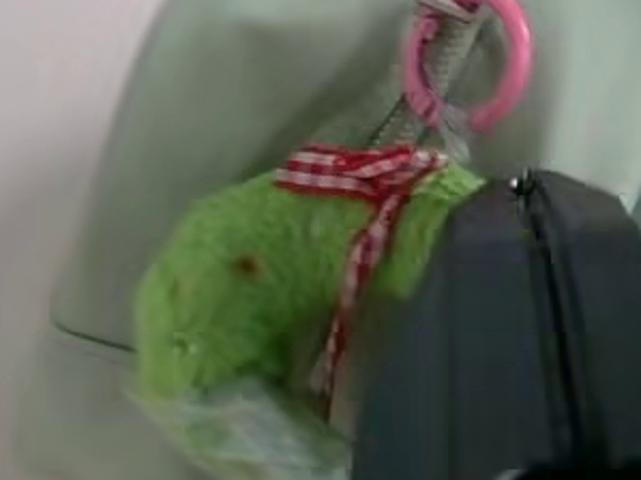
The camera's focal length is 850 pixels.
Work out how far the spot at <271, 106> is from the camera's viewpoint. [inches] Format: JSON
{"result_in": 5.1}
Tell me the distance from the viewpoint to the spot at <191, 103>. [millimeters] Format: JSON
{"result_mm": 131}
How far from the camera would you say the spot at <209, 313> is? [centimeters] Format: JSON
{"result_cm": 10.4}
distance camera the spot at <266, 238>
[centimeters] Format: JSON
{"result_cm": 10.6}
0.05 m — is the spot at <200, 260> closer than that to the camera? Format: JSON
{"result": false}
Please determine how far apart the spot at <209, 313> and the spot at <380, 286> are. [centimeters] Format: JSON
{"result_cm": 2.1}
